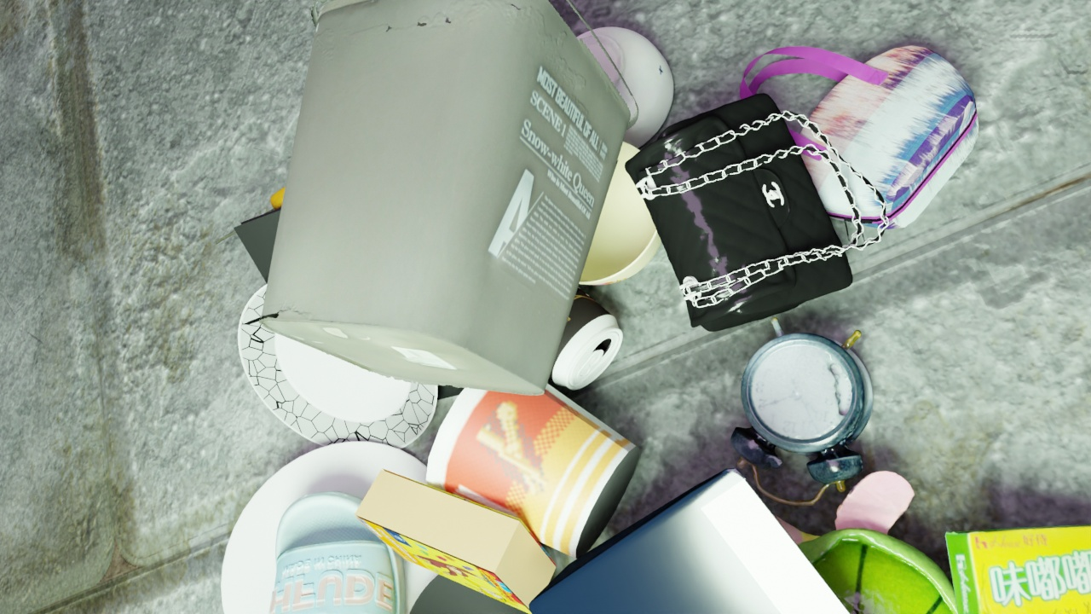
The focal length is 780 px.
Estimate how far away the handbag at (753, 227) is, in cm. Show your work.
Endpoints: (706, 110), (786, 312)
Physical span ≈ 14.9 cm
Apparent span = sqrt((786 - 706)^2 + (312 - 110)^2) = 217 px
Depth = focal length * physical span / apparent span = 780 * 14.9 / 217 = 53.6 cm
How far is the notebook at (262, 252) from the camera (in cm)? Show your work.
Endpoints: (255, 217), (440, 399)
Physical span ≈ 22.5 cm
Apparent span = sqrt((440 - 255)^2 + (399 - 217)^2) = 260 px
Depth = focal length * physical span / apparent span = 780 * 22.5 / 260 = 67.5 cm
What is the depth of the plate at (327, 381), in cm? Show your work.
Endpoints: (240, 318), (426, 429)
Physical span ≈ 19.3 cm
Apparent span = sqrt((426 - 240)^2 + (429 - 318)^2) = 217 px
Depth = focal length * physical span / apparent span = 780 * 19.3 / 217 = 69.4 cm
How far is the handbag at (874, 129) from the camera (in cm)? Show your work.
Endpoints: (740, 95), (973, 95)
Physical span ≈ 17.5 cm
Apparent span = 973 - 740 = 233 px
Depth = focal length * physical span / apparent span = 780 * 17.5 / 233 = 58.6 cm
